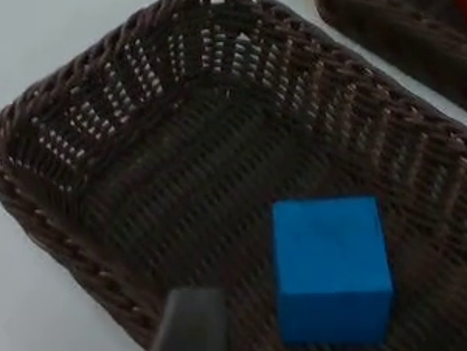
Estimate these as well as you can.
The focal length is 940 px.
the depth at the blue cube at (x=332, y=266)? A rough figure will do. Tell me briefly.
The blue cube at (x=332, y=266) sits about 0.43m away.

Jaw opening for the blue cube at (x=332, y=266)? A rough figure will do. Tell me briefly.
Looks like 0.05m.

